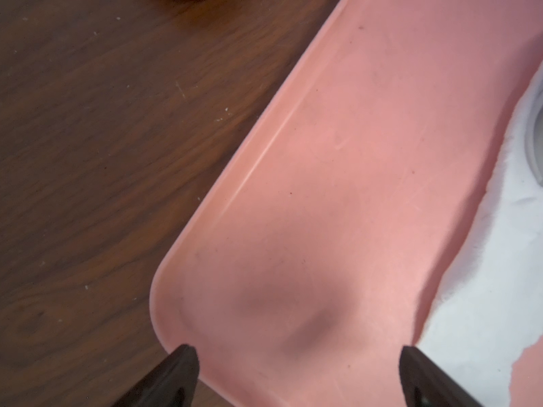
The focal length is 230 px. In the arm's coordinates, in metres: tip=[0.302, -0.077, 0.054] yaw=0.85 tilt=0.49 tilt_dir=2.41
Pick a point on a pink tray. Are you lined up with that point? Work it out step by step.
Pink tray: at (311, 253)
Spot straight below the gripper: (294, 304)
Offset right in the picture ≈ 0.009 m
Offset up in the picture ≈ 0.026 m
Picture right, in the arm's axes = (cos(yaw), sin(yaw)) = (cos(0.85), sin(0.85)) = (0.660, 0.751)
Picture up, in the arm's axes = (-sin(yaw), cos(yaw)) = (-0.751, 0.660)
Move = offset right × picture right + offset up × picture up = 0.009 × (0.660, 0.751) + 0.026 × (-0.751, 0.660) = (-0.014, 0.024) m
Target = tip + move = (0.302, -0.077) + (-0.014, 0.024) = (0.288, -0.053) m
Length of the move = √((-0.014)² + 0.024²) = 0.028 m
Lined up (within 0.02 m)? 0.028 ≥ 0.02, so no
